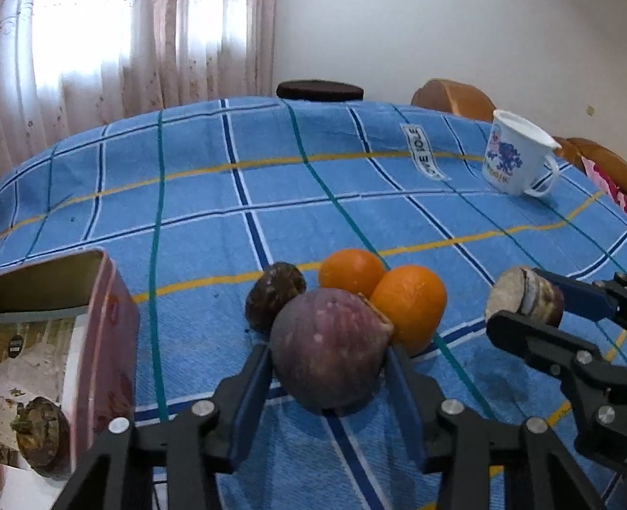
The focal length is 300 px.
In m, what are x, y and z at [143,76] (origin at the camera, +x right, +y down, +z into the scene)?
(-0.732, -0.777, 0.937)

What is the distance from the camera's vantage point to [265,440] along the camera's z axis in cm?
10.9

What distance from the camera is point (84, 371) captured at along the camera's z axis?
0.266 feet

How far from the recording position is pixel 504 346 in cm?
10.5

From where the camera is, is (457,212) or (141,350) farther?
(457,212)

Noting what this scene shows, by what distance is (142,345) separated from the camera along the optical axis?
139mm

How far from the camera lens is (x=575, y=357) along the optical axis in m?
0.071

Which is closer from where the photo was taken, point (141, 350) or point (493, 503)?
point (493, 503)

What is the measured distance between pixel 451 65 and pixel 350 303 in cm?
251.4

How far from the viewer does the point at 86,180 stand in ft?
0.829

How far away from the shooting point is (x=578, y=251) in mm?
243

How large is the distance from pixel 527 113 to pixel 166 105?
2.646 m

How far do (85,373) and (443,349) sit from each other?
0.583 ft

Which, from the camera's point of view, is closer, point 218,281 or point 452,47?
point 218,281

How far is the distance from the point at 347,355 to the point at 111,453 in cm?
8.4

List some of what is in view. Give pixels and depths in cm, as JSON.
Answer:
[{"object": "dark brown fruit", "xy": [274, 297], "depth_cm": 13.4}, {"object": "round purple fruit", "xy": [330, 350], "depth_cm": 10.0}, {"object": "pink tin box", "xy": [111, 333], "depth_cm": 11.1}]

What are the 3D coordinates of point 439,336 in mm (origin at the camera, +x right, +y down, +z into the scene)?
(74, 47, 157)

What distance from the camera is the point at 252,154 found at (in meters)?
0.299
